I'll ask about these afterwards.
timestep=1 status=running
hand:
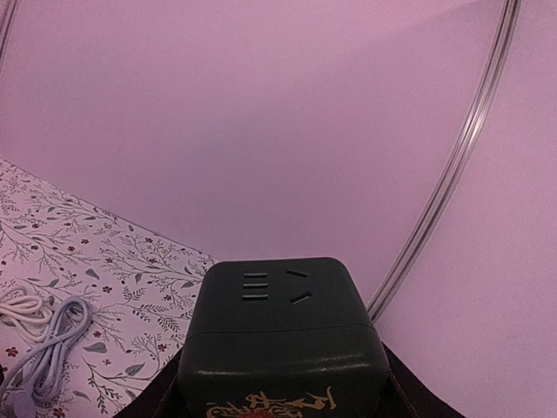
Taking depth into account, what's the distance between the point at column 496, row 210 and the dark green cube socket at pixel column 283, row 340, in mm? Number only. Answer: 509
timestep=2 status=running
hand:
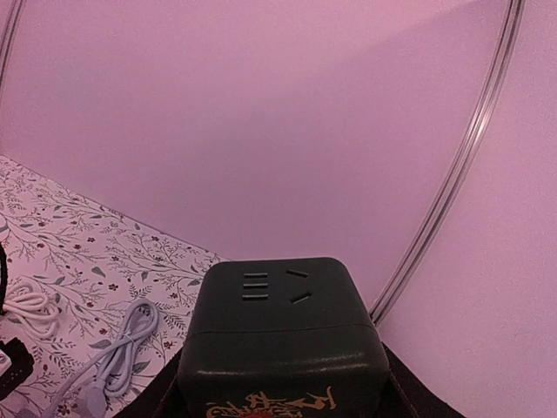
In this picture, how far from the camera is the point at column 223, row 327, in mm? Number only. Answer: 77
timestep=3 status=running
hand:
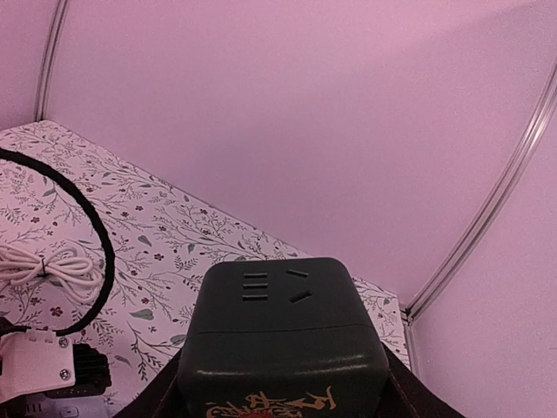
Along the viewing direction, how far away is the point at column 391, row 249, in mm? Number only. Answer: 624
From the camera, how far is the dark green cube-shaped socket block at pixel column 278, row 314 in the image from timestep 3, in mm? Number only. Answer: 81
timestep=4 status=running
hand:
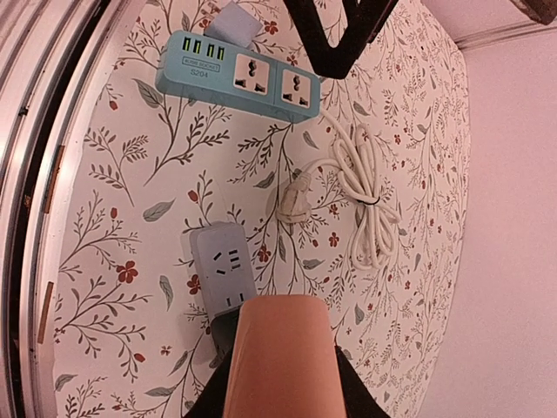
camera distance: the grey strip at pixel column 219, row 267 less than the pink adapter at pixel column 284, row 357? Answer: No
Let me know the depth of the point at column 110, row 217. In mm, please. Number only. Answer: 209
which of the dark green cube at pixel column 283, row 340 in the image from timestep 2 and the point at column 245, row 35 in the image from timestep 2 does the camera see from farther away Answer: point at column 245, row 35 in the image from timestep 2
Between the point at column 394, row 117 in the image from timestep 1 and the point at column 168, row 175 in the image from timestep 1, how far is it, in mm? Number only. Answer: 484
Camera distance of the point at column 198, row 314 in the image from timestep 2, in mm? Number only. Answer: 83
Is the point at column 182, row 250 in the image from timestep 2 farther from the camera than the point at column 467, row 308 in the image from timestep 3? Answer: Yes
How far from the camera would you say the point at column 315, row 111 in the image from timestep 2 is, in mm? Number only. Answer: 552
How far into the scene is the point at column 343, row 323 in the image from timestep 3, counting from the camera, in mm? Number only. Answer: 77
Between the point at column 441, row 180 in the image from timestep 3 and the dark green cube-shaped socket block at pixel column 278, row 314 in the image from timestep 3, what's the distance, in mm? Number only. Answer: 574
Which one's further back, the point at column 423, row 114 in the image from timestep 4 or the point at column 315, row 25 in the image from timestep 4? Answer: point at column 423, row 114 in the image from timestep 4
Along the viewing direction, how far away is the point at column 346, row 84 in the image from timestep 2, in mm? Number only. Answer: 532
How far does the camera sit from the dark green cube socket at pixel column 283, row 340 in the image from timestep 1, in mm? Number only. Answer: 73
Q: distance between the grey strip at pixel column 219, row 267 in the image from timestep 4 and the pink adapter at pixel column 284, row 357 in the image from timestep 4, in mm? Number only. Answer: 178
